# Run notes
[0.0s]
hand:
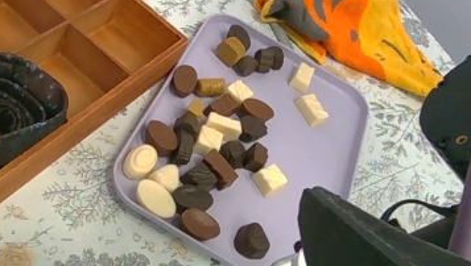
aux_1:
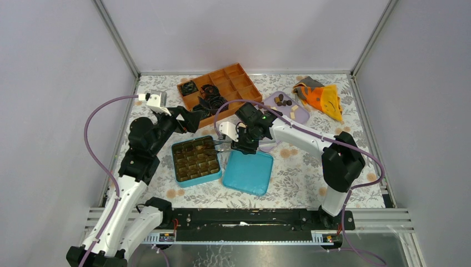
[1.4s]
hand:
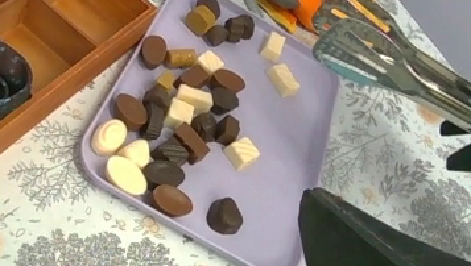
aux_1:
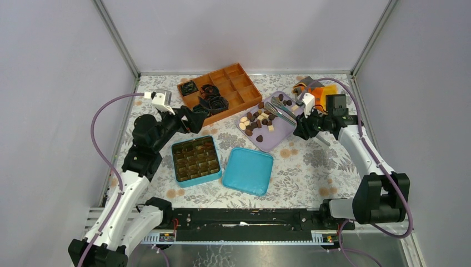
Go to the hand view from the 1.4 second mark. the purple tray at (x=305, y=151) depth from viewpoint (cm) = 60.5
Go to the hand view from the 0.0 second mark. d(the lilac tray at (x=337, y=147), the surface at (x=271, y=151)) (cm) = 8.9
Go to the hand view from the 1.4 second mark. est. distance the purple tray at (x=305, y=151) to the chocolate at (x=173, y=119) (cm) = 15.4
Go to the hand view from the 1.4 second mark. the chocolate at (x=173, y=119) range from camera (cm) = 52.5
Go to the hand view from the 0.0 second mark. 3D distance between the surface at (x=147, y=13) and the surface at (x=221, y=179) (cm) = 19.0
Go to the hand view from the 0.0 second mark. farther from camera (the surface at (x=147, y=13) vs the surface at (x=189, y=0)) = surface at (x=189, y=0)
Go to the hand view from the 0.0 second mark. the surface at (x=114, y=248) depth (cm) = 46.1
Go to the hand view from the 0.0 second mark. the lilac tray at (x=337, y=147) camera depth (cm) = 64.9
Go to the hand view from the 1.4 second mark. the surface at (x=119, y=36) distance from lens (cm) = 50.4
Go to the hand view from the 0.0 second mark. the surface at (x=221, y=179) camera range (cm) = 53.3
